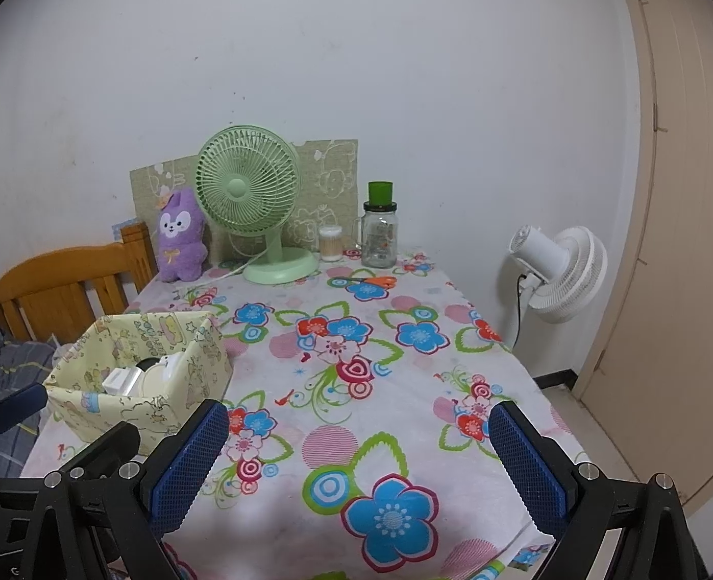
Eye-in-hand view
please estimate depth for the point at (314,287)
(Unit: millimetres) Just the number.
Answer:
619
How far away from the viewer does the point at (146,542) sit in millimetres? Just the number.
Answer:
37
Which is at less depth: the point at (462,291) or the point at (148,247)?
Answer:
point at (148,247)
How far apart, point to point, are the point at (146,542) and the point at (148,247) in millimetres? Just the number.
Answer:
853
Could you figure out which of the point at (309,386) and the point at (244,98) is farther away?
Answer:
point at (244,98)
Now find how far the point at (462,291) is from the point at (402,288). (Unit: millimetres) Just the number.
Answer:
395
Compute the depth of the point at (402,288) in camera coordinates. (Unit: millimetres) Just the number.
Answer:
608
